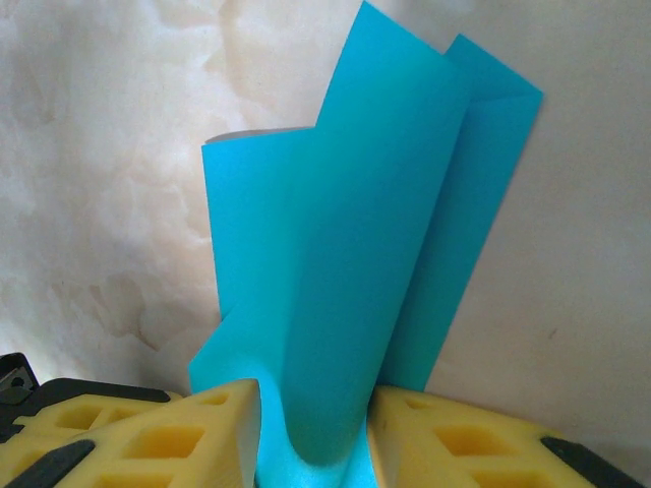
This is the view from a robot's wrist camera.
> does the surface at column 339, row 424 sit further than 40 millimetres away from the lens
Yes
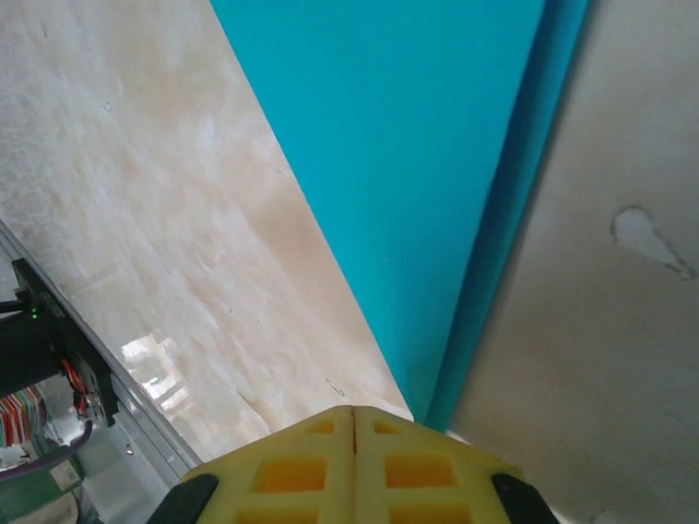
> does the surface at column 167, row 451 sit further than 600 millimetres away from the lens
No
